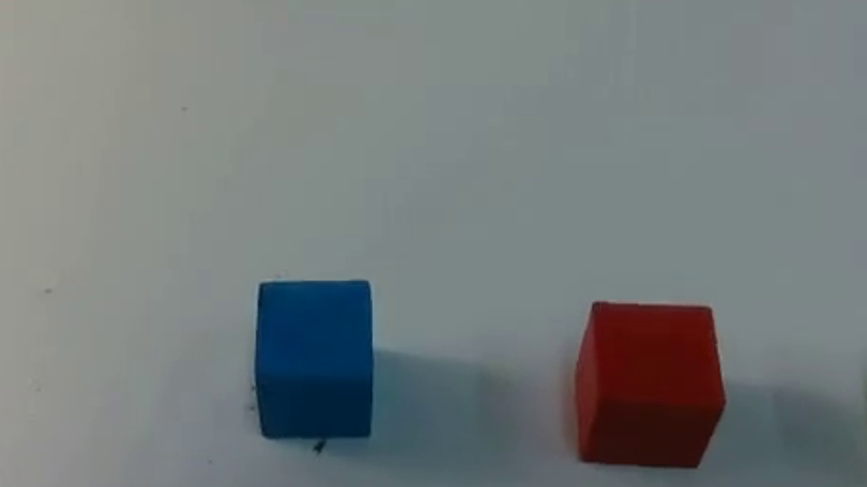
Judging from the image, the blue cube at (314, 358) is about 6.8 cm long.
Seen from the camera, the red cube at (648, 382) lies at a depth of 46.5 cm.
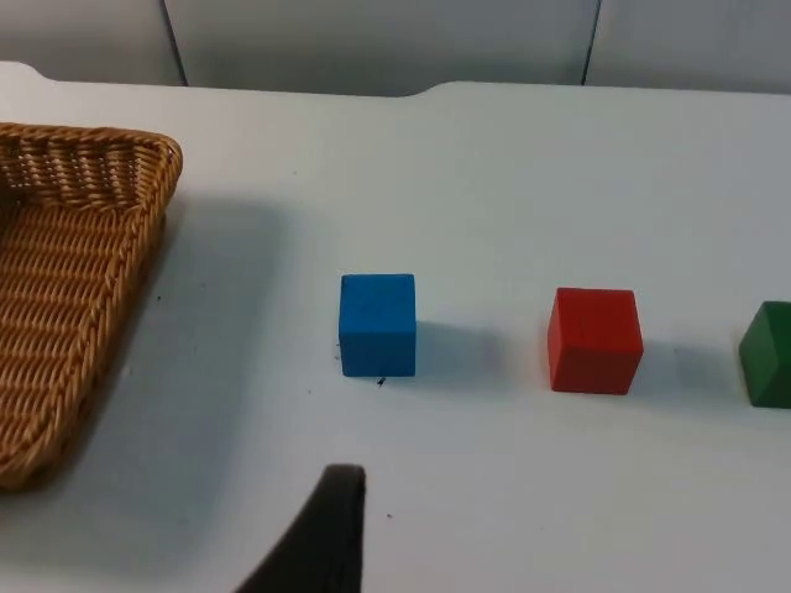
Seen from the camera, the red cube at (595, 340) lies at a depth of 46.2 cm.
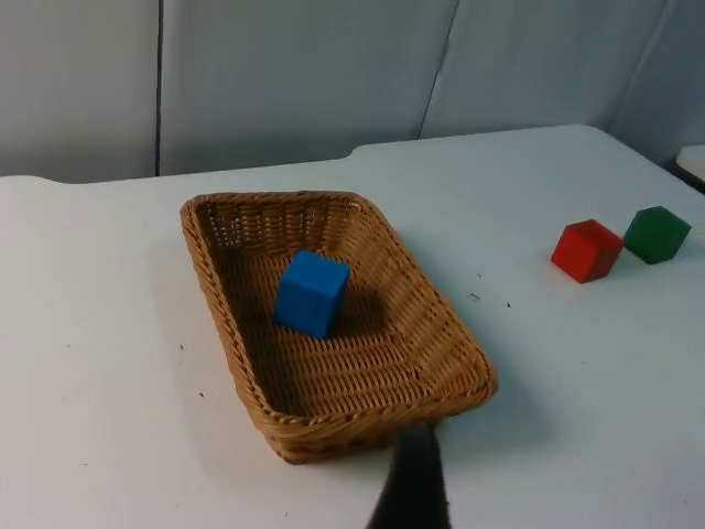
Seen from the camera, the basket lies at a depth of 58.1 cm.
